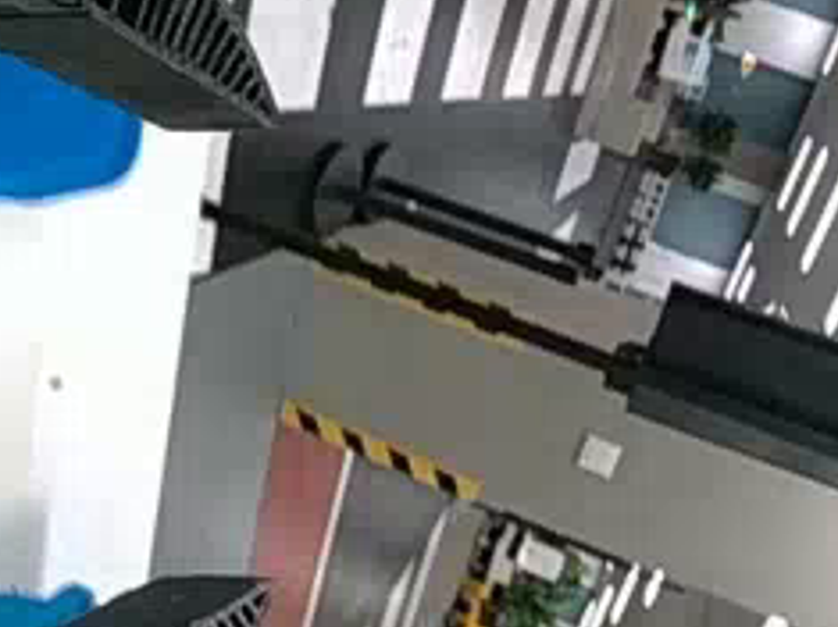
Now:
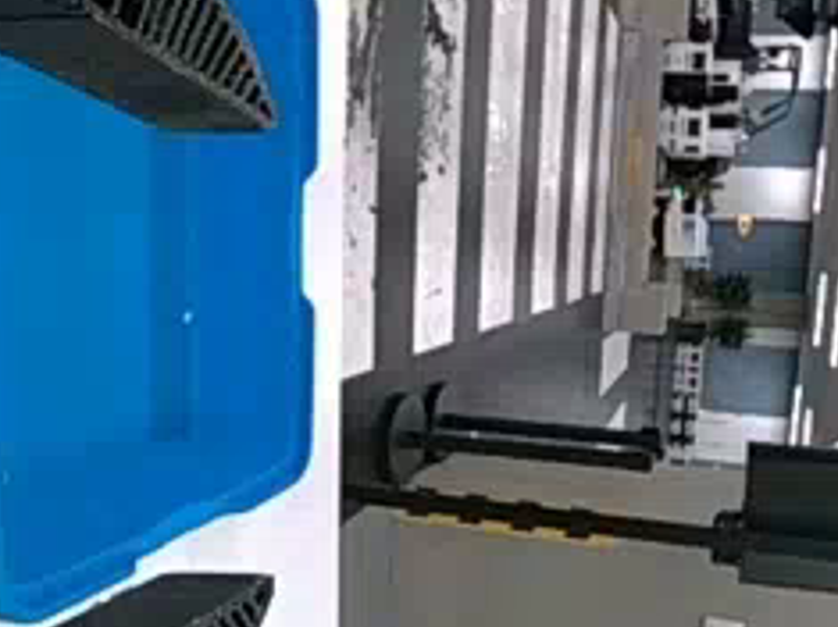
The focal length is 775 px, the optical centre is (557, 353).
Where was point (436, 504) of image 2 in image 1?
[354, 265]
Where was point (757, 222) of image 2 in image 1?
[761, 66]
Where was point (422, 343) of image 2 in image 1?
[375, 96]
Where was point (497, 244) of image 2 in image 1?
[482, 8]
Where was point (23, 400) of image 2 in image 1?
out of view
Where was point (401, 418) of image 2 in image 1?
[335, 168]
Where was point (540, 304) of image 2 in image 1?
[513, 89]
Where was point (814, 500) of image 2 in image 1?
[718, 353]
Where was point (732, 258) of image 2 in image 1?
[726, 97]
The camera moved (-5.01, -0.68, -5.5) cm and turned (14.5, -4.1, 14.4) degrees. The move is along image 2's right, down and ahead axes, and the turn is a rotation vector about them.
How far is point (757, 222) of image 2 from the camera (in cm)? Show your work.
In image 1: (761, 66)
Lens distortion: small
Without the rotation = (761, 66) rotated by (-14.5, 4.1, -14.4) degrees = (755, 224)
Shift in x = 755 - 757 = -2 px, too small to triangulate
Depth ≈ 1255.6 cm
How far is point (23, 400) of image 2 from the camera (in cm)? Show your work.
In image 1: out of view, so can't triangulate
Depth ≈ 38.8 cm
